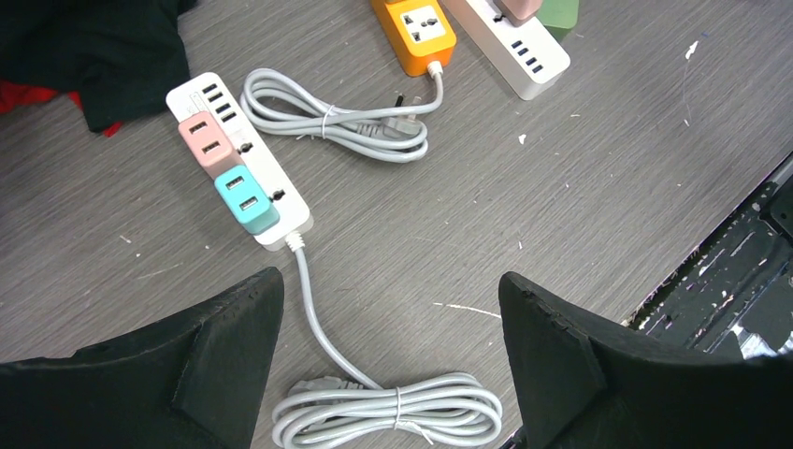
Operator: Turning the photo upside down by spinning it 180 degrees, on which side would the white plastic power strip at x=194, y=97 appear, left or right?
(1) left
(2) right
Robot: 2
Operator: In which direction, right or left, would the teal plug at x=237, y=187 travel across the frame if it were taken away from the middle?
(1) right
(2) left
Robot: 2
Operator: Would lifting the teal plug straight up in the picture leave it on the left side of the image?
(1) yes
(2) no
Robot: 1
